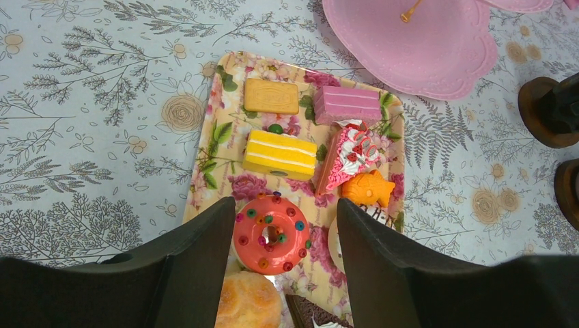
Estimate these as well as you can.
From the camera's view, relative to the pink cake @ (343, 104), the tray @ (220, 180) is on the left.
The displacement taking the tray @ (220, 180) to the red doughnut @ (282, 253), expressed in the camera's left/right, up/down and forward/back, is 59 mm to the right, 58 mm down and 33 mm back.
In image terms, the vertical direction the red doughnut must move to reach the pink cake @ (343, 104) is up.
